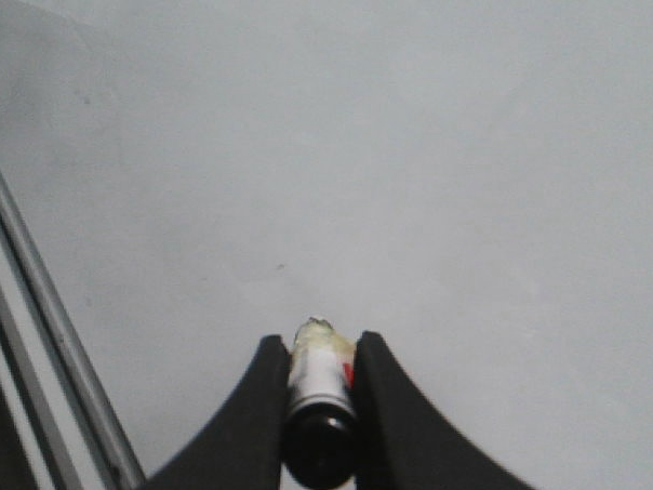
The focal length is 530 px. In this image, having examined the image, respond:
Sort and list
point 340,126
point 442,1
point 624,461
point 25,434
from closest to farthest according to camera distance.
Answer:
point 624,461, point 442,1, point 340,126, point 25,434

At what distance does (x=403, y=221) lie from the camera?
0.224 meters

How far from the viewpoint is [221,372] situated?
0.935 feet

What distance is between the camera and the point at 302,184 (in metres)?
0.257

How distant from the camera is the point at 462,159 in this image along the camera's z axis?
0.210 m

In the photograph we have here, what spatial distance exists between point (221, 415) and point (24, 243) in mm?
398

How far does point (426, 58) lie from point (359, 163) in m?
0.052

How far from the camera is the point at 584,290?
7.21 inches

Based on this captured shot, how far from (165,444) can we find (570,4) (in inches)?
11.56

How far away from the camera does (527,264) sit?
194 millimetres

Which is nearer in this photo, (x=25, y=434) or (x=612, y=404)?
(x=612, y=404)

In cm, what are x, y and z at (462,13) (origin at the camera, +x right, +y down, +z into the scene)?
(5.5, -9.3, 21.2)

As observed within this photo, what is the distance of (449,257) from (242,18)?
177 millimetres

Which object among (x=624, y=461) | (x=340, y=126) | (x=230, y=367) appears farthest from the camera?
(x=230, y=367)

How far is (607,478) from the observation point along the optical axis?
0.582 ft

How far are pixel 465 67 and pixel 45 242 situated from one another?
337mm

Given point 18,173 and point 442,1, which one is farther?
point 18,173

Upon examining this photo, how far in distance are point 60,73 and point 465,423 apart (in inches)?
14.98

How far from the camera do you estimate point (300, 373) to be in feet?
0.356

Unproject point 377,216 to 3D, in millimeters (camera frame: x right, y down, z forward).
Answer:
(23, -12, 232)

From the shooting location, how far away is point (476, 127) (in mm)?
207

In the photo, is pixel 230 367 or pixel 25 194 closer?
pixel 230 367

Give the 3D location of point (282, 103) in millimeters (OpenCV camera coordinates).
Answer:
(-22, -72, 267)
